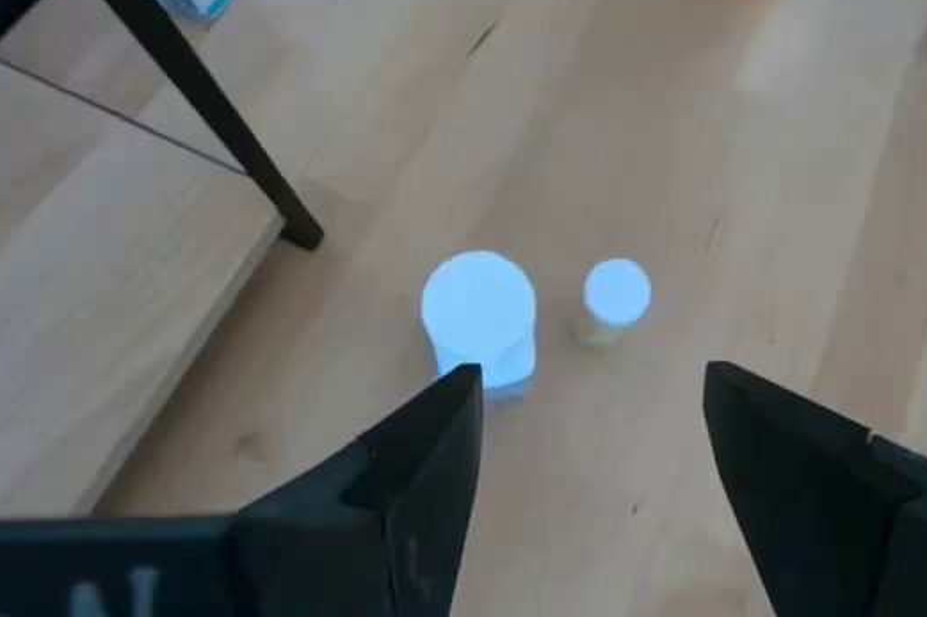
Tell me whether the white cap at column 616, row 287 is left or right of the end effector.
The white cap at column 616, row 287? right.
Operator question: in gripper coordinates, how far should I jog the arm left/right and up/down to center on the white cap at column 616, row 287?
Move 0.6 inches to the right and 0.9 inches down.
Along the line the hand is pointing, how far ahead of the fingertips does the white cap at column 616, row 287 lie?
4.7 inches more.
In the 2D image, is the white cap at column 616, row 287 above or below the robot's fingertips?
The white cap at column 616, row 287 appears above the robot's fingertips in the 2D image.
